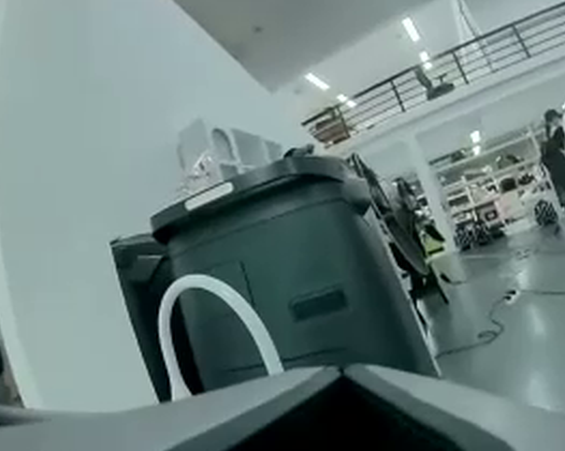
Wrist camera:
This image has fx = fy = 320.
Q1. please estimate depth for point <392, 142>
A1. 525.9 cm.

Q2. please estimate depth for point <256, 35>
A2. 564.6 cm.

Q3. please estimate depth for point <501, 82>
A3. 422.2 cm.

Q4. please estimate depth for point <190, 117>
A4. 232.8 cm.

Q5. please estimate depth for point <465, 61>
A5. 462.9 cm.

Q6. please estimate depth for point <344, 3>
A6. 497.4 cm.

